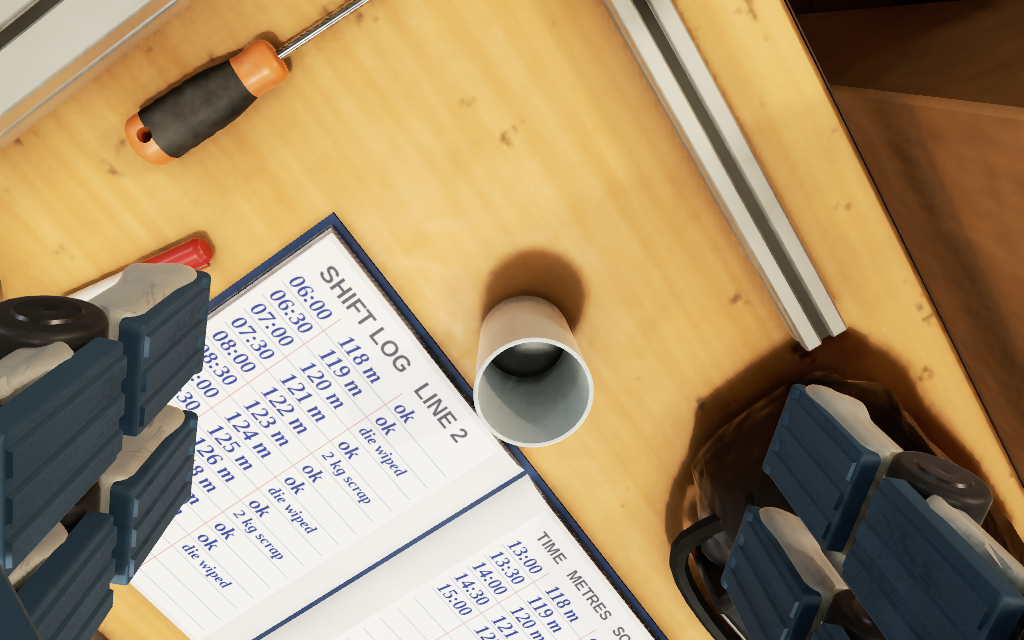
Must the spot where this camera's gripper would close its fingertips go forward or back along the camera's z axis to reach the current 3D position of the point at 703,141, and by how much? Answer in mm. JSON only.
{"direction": "forward", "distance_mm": 317}

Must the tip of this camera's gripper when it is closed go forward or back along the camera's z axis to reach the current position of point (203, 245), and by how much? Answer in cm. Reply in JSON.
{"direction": "forward", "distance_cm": 34.6}

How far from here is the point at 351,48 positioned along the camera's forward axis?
1.529ft

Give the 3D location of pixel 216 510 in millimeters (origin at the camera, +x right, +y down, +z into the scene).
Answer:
(-212, 137, 556)

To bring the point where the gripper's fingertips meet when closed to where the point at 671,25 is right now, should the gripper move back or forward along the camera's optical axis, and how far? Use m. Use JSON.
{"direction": "forward", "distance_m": 0.294}

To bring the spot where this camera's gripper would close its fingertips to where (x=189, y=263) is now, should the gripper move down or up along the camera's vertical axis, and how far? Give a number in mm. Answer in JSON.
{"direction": "up", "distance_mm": 61}

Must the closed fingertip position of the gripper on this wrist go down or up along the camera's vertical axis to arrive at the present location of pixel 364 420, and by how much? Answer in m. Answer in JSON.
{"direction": "down", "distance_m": 0.044}

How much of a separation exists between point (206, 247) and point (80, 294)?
0.086 meters

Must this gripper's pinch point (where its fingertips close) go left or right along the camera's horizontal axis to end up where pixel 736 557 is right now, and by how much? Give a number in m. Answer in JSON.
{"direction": "right", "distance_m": 0.050}

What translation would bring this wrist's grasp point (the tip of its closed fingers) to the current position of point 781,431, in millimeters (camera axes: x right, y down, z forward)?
(57, -4, 3)

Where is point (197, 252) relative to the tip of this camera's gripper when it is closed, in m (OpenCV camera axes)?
(-0.193, -0.068, 0.340)

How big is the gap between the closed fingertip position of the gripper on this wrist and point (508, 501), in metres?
0.435

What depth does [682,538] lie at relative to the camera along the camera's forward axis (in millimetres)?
532

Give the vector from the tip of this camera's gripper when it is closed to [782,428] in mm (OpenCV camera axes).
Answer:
(57, -4, 3)

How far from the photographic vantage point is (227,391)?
1.722 feet

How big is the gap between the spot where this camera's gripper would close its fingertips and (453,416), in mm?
396

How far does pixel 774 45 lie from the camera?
476 millimetres

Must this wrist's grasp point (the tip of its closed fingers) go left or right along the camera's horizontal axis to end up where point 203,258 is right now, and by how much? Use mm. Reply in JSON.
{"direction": "left", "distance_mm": 191}
